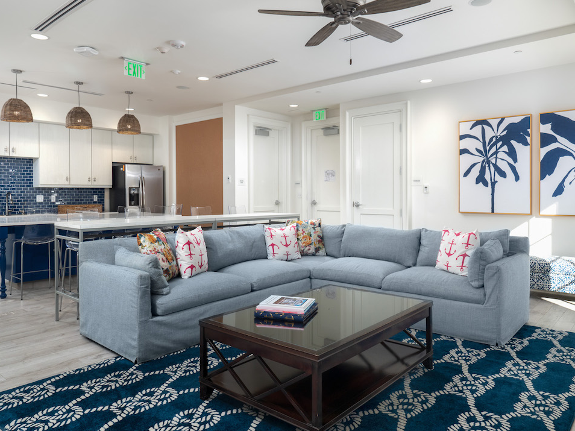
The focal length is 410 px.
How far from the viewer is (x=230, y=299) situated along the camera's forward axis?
3263 millimetres

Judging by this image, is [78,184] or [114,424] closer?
[114,424]

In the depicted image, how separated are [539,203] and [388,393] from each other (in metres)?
3.66

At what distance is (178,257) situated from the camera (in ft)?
10.9

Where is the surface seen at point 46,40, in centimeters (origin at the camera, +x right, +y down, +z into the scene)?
(-240, -175, 414)

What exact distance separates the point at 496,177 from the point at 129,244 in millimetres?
4292

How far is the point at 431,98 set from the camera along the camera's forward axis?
5.60 metres

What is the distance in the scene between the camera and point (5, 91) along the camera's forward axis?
243 inches

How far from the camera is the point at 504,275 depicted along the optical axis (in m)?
3.00

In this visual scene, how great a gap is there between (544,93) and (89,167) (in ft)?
23.4

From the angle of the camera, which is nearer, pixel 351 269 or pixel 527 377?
pixel 527 377

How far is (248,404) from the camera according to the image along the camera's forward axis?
1951 millimetres

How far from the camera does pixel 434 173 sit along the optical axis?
5.59 metres

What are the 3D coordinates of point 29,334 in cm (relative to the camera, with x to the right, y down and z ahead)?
(-207, 95, 331)

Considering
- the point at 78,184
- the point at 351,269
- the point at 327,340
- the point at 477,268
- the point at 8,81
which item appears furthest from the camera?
the point at 78,184

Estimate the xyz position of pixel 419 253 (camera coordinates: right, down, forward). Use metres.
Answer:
(1.28, 0.37, 3.96)

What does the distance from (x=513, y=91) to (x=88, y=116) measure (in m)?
5.37

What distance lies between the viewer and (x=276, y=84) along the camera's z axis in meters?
5.77

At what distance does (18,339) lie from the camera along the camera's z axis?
3.21 m

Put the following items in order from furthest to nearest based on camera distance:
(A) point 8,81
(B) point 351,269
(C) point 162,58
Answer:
(A) point 8,81 → (C) point 162,58 → (B) point 351,269

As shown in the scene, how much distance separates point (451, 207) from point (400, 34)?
2.95 m

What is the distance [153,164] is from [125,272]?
607cm
